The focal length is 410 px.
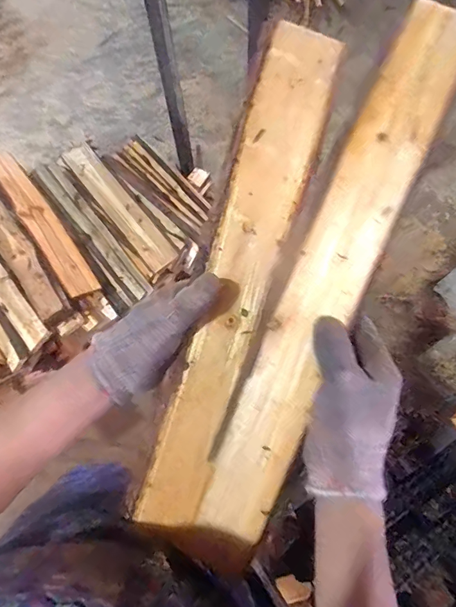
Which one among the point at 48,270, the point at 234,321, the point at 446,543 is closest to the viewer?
the point at 234,321

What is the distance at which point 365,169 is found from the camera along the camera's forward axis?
0.326 metres

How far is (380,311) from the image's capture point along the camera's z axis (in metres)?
1.545

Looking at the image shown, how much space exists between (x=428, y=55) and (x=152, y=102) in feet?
5.869

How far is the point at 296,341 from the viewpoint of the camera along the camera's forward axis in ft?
1.131

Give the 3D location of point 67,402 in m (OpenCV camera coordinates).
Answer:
(-0.142, 0.087, 0.359)

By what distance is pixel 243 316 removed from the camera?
0.387 meters

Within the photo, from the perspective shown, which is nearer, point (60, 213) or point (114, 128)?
point (60, 213)

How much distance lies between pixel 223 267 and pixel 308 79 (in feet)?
0.636

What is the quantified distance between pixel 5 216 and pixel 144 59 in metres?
1.322

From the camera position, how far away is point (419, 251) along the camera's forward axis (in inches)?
66.20

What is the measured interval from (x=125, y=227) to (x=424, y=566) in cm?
97.8

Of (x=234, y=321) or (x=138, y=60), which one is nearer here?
(x=234, y=321)

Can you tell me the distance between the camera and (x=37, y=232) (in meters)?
1.031

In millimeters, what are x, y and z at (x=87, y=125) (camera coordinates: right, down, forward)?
(-671, -848, 1941)

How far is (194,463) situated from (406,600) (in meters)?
0.343

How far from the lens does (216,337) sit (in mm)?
386

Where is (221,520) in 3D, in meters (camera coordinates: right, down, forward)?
(-0.005, 0.191, 0.360)

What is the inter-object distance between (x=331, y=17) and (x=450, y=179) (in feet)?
3.133

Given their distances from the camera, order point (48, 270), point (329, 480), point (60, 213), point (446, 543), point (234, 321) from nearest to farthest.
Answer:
point (329, 480) < point (234, 321) < point (446, 543) < point (48, 270) < point (60, 213)

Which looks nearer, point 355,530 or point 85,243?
point 355,530

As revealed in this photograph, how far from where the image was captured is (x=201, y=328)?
38.3 cm

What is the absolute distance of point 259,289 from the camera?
1.273 feet
